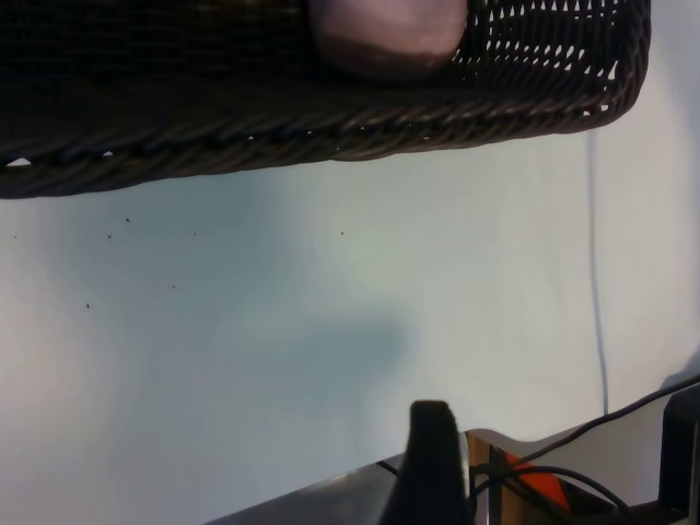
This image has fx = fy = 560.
Which one's further back, the peach at (385,38) or the basket at (273,130)?
=> The peach lies farther out.
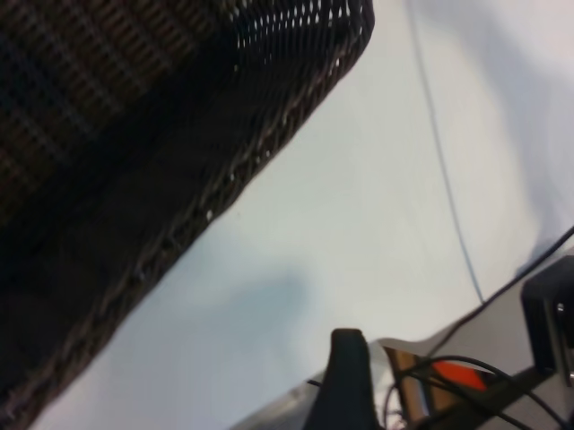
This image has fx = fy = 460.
Which one's further back, the spot at pixel (301,356) or the spot at pixel (483,267)?
=> The spot at pixel (483,267) lies farther out.
